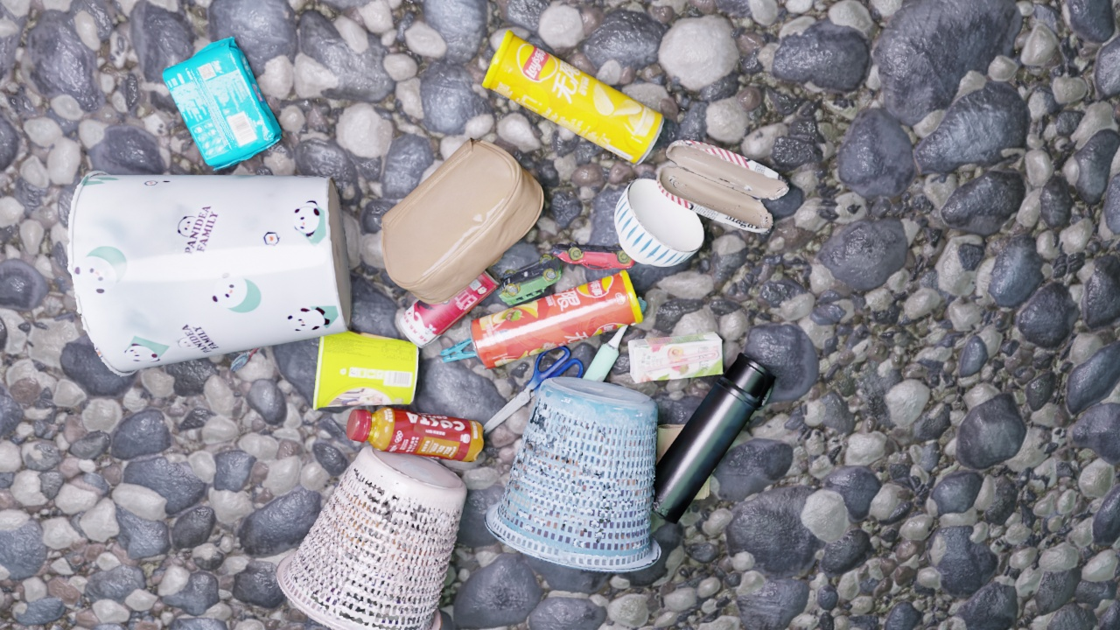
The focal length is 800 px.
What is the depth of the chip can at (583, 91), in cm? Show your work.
Opposite edges: (492, 57), (656, 141)
Real size across the line of sight ~ 22.1 cm
Apparent size = sqrt((656 - 492)**2 + (141 - 57)**2) = 184 px
Distance from the camera = focal length * real size / apparent size = 800 * 22.1 / 184 = 96.1 cm
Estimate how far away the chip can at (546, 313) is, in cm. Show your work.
Opposite edges: (473, 346), (636, 293)
Real size across the line of sight ~ 22.0 cm
Apparent size = sqrt((636 - 473)**2 + (346 - 293)**2) = 171 px
Distance from the camera = focal length * real size / apparent size = 800 * 22.0 / 171 = 102.9 cm
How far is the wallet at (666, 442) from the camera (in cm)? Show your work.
Opposite edges: (662, 424), (696, 499)
Real size across the line of sight ~ 11.7 cm
Apparent size = sqrt((696 - 662)**2 + (499 - 424)**2) = 82 px
Distance from the camera = focal length * real size / apparent size = 800 * 11.7 / 82 = 114.1 cm
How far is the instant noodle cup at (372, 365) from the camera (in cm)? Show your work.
Opposite edges: (316, 370), (418, 370)
Real size across the line of sight ~ 13.0 cm
Apparent size = 418 - 316 = 102 px
Distance from the camera = focal length * real size / apparent size = 800 * 13.0 / 102 = 102.0 cm
